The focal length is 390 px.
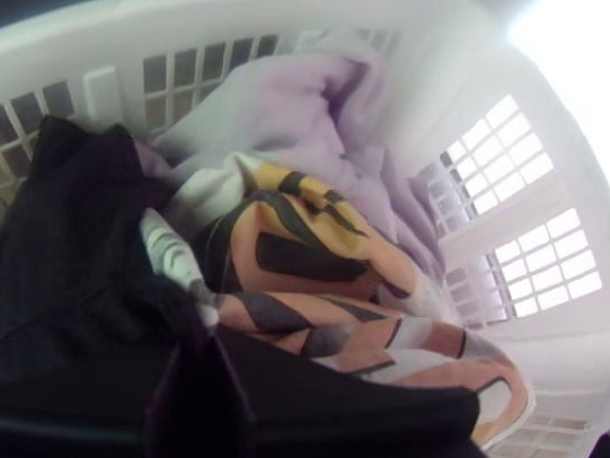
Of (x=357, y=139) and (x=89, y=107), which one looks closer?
(x=89, y=107)

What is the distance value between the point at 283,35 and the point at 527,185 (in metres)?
0.26

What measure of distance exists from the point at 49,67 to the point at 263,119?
12.9 centimetres

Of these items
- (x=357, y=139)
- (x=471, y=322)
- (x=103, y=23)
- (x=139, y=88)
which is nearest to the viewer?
(x=103, y=23)

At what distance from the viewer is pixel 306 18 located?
0.786 feet

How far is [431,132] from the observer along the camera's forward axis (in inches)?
15.56

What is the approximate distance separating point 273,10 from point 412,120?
22.5 cm

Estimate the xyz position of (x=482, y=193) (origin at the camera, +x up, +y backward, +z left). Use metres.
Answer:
(0.036, -0.376, -0.188)

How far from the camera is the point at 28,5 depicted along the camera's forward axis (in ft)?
1.88

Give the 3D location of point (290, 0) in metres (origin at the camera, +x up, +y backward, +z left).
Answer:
(0.145, -0.220, 0.001)

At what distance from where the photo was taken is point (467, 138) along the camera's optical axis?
36.9 centimetres

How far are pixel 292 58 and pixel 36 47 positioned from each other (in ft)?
0.52

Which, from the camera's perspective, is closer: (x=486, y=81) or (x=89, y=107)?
(x=89, y=107)

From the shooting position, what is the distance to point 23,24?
0.15m

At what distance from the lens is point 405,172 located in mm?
431

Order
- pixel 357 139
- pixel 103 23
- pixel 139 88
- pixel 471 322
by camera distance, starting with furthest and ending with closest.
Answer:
pixel 471 322 → pixel 357 139 → pixel 139 88 → pixel 103 23

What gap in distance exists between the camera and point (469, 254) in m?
0.41

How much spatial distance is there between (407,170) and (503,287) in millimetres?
167

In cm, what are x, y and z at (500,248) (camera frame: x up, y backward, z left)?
(-2.0, -37.5, -21.0)

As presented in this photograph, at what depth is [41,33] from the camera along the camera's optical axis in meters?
0.15

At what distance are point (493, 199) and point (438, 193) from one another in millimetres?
70

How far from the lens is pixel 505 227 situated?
0.36 m

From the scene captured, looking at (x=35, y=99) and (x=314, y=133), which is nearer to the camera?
(x=35, y=99)
